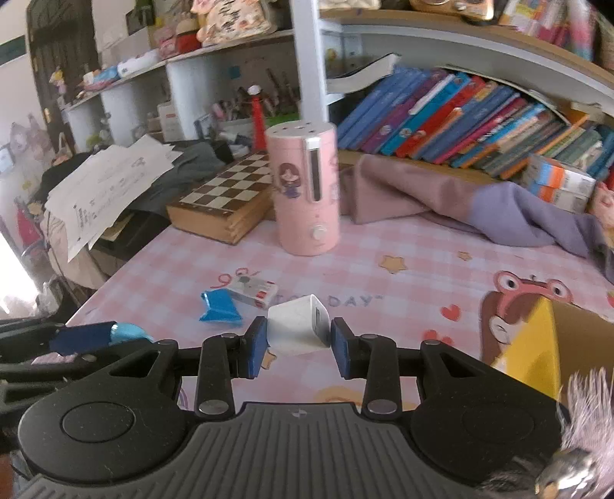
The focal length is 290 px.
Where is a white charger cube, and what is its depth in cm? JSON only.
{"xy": [299, 330], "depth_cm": 12.6}
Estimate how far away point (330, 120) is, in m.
0.544
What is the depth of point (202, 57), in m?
0.662
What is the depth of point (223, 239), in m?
0.424
